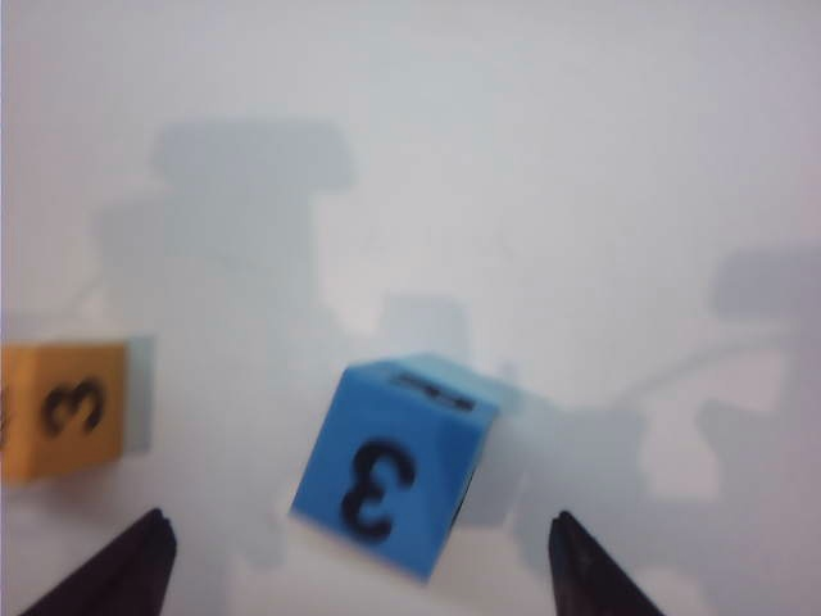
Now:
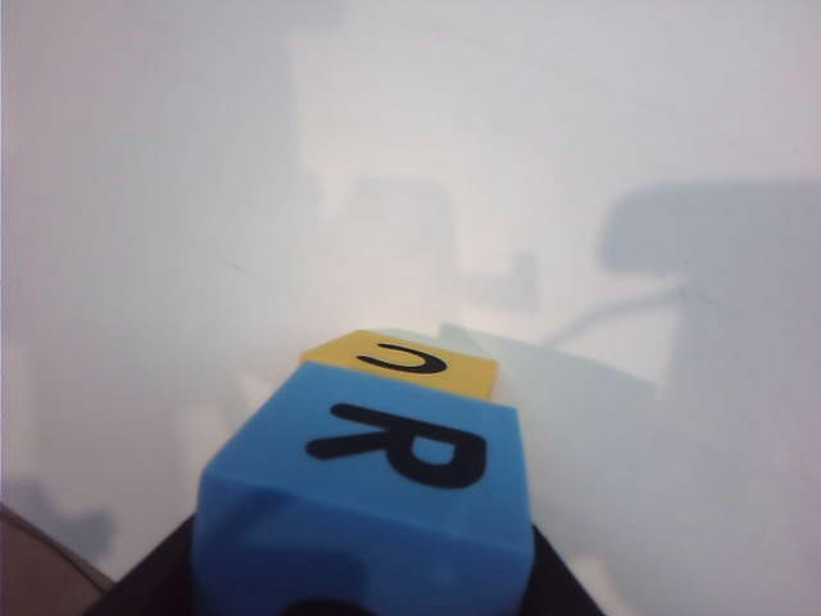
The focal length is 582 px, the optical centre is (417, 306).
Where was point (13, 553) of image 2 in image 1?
out of view
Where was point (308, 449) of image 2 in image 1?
on the gripper
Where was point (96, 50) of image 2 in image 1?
out of view
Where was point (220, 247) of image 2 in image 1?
out of view
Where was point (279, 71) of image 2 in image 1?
out of view
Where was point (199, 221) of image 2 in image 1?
out of view
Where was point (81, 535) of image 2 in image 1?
out of view
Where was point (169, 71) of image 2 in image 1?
out of view
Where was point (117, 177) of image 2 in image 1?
out of view
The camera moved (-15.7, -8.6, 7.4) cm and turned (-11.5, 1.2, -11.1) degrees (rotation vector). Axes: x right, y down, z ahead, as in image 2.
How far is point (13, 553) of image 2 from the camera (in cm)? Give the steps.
Same point in image 1: out of view, so can't triangulate
Depth by eye ≈ 23.9 cm
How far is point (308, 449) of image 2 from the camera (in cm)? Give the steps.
Same point in image 1: it moves with the camera, so can't triangulate
Depth by eye ≈ 9.8 cm
